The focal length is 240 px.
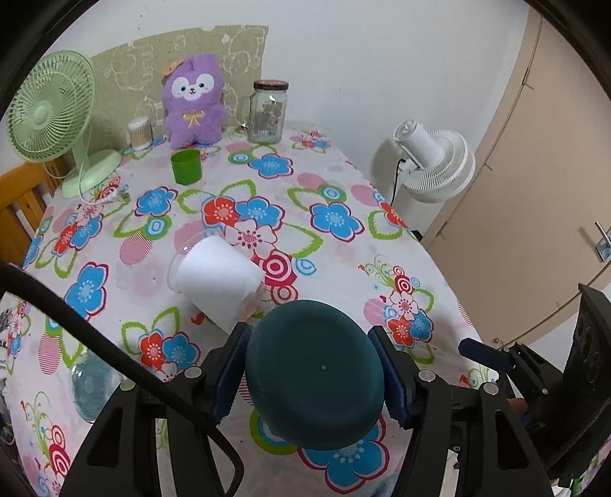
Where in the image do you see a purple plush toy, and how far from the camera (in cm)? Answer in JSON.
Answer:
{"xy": [194, 105], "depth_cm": 35.7}

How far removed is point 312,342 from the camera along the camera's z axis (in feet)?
0.279

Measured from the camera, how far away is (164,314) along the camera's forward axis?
213mm

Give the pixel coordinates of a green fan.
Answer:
[54,119]

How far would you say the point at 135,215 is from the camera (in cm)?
28.7

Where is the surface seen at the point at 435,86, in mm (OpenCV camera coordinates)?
(460, -643, 564)

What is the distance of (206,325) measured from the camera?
217 millimetres

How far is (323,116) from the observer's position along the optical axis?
59.4 cm

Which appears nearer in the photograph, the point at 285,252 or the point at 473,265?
the point at 285,252

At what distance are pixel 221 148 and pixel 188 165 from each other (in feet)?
0.476

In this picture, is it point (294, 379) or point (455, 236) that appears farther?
point (455, 236)

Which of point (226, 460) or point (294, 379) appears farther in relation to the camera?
point (226, 460)

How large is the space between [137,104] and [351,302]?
0.631 m

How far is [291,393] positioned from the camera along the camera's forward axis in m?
0.073

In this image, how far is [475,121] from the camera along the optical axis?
72.0 cm

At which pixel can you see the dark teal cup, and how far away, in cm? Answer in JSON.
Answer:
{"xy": [314, 373], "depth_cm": 7.9}

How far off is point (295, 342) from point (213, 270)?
12.7 cm

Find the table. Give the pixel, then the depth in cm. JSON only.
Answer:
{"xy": [344, 260], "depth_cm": 29.8}

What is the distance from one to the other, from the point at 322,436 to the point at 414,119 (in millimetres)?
937

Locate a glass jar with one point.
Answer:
(267, 113)

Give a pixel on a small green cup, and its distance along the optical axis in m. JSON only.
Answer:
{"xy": [186, 166], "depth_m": 0.317}

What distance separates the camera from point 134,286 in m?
0.223

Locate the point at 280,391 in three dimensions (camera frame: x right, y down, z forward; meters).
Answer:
(-0.009, 0.044, 0.073)
